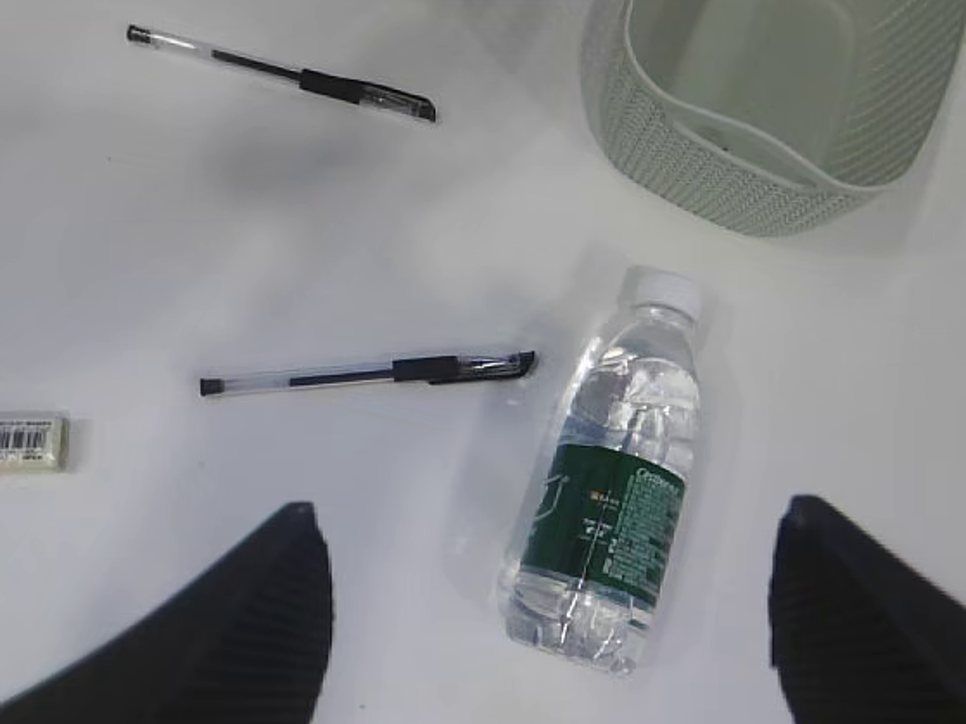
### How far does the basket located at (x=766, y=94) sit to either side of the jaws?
From here, 13.4 cm to the right.

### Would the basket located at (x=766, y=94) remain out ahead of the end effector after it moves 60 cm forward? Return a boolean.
False

